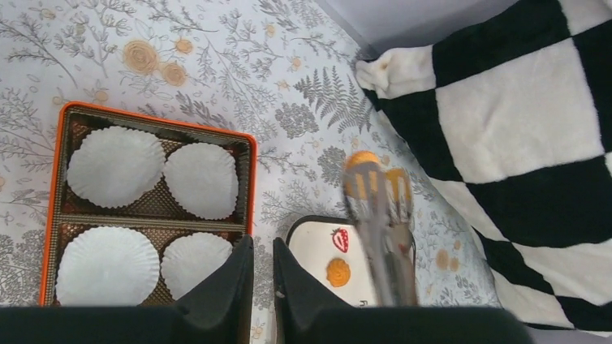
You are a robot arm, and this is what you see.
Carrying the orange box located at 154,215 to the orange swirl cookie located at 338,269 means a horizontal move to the right in the frame.
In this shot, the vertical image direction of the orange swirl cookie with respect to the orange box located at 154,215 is down.
